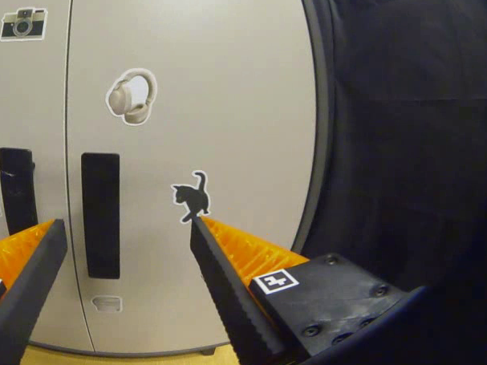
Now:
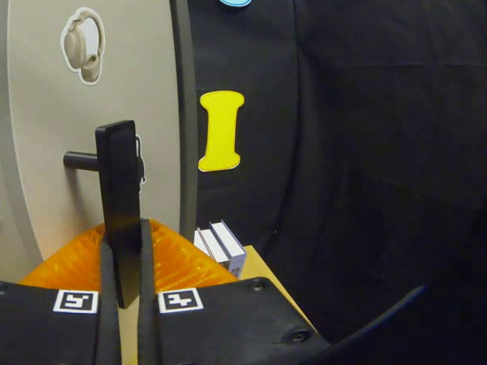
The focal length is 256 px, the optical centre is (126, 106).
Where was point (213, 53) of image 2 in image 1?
hidden
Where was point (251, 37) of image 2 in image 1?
hidden
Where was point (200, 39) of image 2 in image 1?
hidden
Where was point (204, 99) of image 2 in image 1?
hidden
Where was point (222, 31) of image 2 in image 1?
hidden
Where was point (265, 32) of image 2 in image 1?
hidden
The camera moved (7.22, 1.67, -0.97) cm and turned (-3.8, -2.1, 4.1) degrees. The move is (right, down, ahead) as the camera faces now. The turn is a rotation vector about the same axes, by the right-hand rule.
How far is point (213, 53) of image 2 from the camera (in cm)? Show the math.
Match in image 1: hidden, so can't triangulate
Depth ≈ 80.3 cm
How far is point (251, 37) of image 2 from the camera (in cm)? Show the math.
Match in image 1: hidden, so can't triangulate
Depth ≈ 80.7 cm
